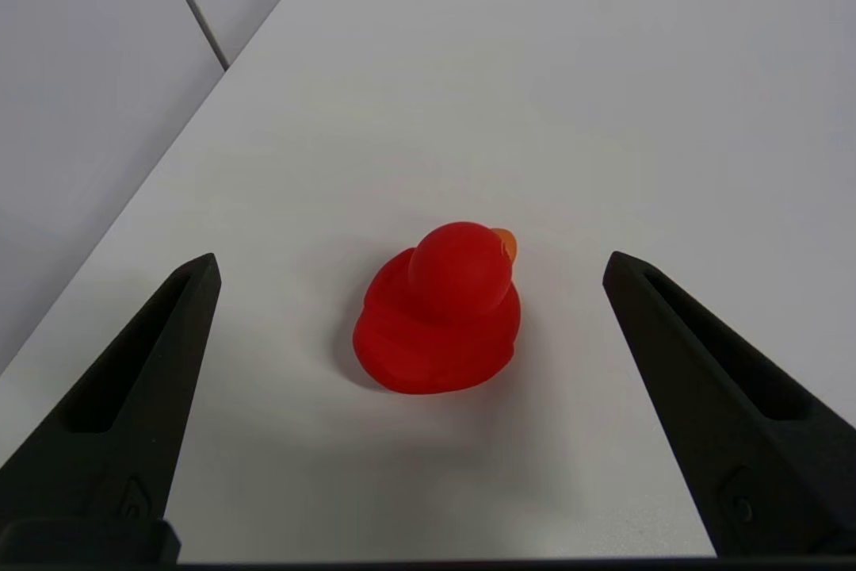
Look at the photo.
> need width of the small red duck
Roughly is fine.
2 in
> What depth would a depth sensor at the camera report for the small red duck? Roughly is fine.
6 in
